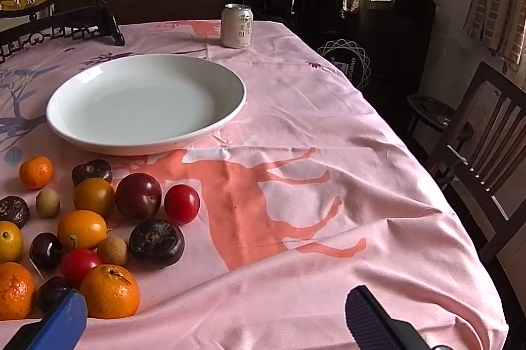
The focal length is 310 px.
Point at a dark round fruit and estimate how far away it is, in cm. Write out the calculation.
Location: (156, 242)
Opposite edges: (131, 233), (183, 252)
Apparent size = √((183 − 131)² + (252 − 233)²) = 55 px
Real size ≈ 4.2 cm
Distance = focal length × real size ÷ apparent size = 310 × 4.2 ÷ 55 = 23.7 cm
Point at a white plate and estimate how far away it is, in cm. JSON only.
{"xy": [144, 103], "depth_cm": 39.5}
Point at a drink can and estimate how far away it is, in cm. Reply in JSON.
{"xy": [237, 16], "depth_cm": 54.3}
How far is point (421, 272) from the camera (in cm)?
22.1
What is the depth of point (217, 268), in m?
0.234
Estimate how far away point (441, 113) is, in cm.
112.7
